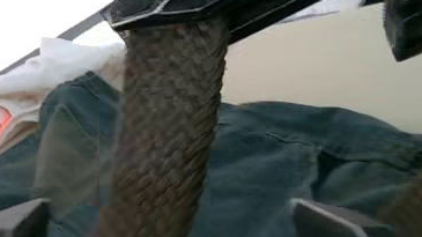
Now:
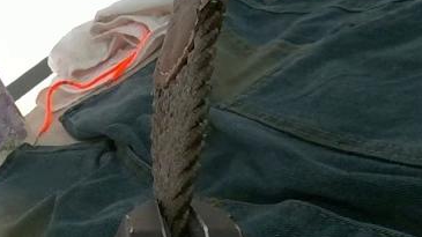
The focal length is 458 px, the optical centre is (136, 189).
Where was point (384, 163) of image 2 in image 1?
out of view
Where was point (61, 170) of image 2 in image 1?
out of view
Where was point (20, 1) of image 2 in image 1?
out of view
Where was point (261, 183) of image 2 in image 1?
out of view
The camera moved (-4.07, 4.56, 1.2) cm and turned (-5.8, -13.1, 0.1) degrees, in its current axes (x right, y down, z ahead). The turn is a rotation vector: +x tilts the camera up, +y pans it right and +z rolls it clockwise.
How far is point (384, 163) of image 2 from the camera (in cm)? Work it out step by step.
In image 1: out of view, so can't triangulate
Depth by eye ≈ 19.9 cm
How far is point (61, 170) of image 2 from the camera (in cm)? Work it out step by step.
In image 1: out of view, so can't triangulate
Depth by eye ≈ 37.9 cm
